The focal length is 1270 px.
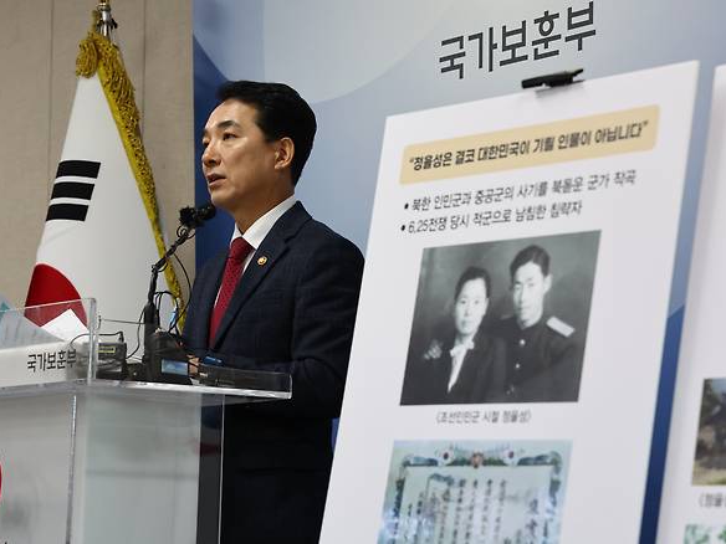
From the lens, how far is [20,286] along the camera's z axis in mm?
4951

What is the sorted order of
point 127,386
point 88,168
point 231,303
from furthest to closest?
point 88,168, point 231,303, point 127,386

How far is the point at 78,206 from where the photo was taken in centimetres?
412

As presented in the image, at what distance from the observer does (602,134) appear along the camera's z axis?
1969mm

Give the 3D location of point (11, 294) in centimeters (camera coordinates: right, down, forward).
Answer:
(-138, 9, 500)

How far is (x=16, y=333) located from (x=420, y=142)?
86cm

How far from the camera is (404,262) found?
6.98ft

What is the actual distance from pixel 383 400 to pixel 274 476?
66 cm

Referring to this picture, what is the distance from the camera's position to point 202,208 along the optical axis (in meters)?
2.62

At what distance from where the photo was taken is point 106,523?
2293mm

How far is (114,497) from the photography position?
7.61 ft

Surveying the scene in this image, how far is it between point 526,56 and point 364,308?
1433 millimetres

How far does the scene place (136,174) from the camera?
13.8ft

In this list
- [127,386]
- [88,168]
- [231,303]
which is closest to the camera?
[127,386]

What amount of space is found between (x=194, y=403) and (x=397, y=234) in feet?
1.96

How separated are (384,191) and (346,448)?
0.45 meters

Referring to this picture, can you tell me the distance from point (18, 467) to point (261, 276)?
714 mm

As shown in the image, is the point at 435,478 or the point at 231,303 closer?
the point at 435,478

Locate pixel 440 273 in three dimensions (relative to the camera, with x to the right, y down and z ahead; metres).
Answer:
(0.13, 0.00, 2.07)

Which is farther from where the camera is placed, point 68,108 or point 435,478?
point 68,108

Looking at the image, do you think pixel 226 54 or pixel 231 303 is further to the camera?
pixel 226 54

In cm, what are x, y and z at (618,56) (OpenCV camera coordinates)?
(63, -53, 317)

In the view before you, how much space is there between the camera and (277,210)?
3044 millimetres
